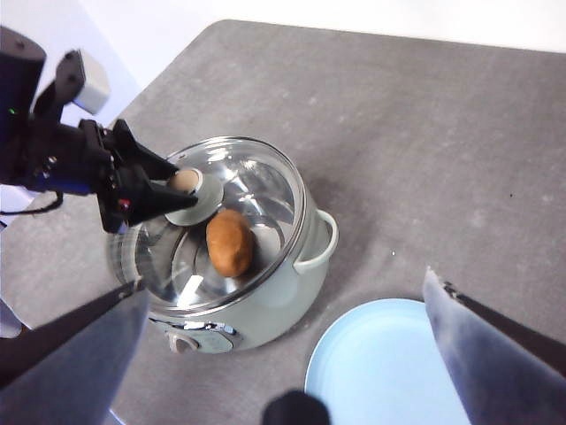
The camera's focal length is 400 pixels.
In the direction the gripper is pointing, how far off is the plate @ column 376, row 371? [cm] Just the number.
23.4
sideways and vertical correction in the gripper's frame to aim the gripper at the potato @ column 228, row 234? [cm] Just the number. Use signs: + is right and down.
(-7.3, 12.8)
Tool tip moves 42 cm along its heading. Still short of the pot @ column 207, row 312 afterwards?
no
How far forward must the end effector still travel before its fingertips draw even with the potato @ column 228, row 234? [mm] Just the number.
324
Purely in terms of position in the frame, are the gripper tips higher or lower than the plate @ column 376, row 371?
higher
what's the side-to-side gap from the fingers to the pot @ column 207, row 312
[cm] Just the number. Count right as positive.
-8.2
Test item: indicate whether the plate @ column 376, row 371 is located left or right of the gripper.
right
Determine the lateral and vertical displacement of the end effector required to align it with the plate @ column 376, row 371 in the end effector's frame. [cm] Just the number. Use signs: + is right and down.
(9.6, 25.4)
